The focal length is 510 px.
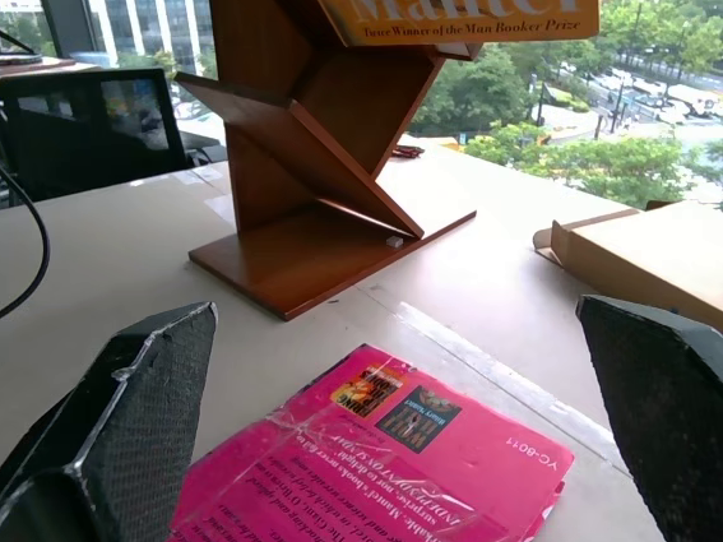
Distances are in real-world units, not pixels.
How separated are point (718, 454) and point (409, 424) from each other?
22.0 cm

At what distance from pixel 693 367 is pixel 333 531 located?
192 mm

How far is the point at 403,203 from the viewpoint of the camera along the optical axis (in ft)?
1.96

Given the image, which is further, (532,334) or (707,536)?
(532,334)

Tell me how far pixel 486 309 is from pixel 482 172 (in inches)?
14.30

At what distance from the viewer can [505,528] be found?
0.722 ft

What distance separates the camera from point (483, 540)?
0.708 feet

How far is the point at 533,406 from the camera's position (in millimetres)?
320

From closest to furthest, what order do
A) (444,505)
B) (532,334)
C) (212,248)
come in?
(444,505) < (532,334) < (212,248)

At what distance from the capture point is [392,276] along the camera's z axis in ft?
1.52

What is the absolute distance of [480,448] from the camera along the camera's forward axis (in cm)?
25.9

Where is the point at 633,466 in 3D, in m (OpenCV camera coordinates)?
(0.044, 0.032, 0.082)

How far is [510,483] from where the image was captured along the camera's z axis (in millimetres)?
240

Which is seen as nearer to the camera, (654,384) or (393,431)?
(654,384)

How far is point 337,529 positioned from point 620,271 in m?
0.32

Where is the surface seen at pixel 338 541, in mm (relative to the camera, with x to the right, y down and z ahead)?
(-10, 117, 217)

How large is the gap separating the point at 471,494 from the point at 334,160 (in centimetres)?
26.5

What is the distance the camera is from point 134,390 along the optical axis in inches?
2.60

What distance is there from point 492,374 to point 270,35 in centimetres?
36.9

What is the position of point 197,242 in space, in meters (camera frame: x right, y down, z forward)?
(-0.176, -0.030, 0.528)

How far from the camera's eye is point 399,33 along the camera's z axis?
375mm

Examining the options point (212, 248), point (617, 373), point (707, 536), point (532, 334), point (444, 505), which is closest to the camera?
point (707, 536)

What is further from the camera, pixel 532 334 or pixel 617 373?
pixel 532 334
